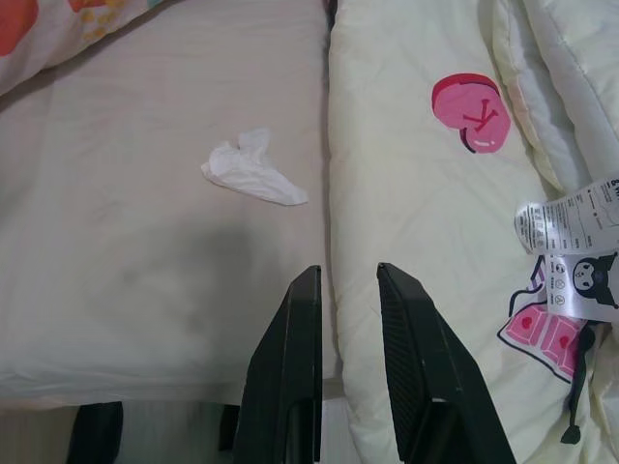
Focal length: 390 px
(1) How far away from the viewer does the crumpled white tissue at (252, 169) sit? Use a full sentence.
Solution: The z-distance from the camera to the crumpled white tissue at (252, 169) is 332 mm.
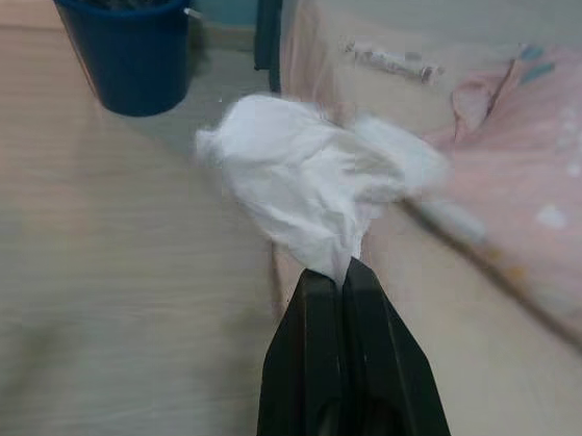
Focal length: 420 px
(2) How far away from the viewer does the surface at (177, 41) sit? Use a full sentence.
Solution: The z-distance from the camera to the surface at (177, 41) is 848 mm.
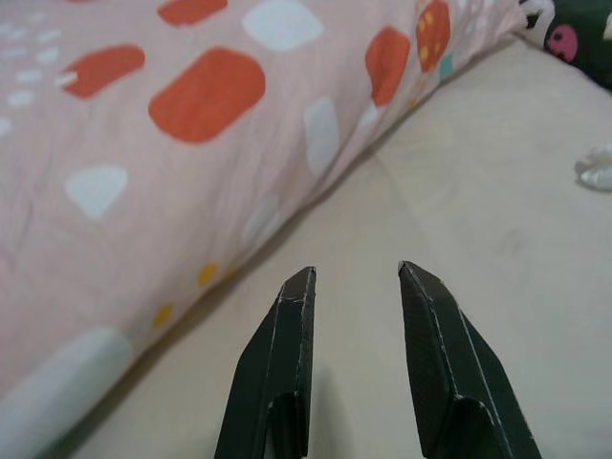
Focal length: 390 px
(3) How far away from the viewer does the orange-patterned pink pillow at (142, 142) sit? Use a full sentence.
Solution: The z-distance from the camera to the orange-patterned pink pillow at (142, 142) is 184 mm.
